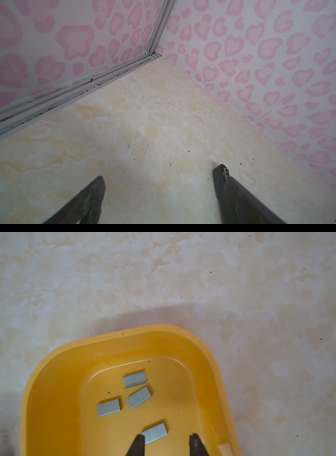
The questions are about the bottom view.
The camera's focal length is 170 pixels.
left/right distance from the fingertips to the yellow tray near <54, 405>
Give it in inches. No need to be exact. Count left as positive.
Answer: 4
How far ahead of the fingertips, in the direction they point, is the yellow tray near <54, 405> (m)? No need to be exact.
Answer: 0.06
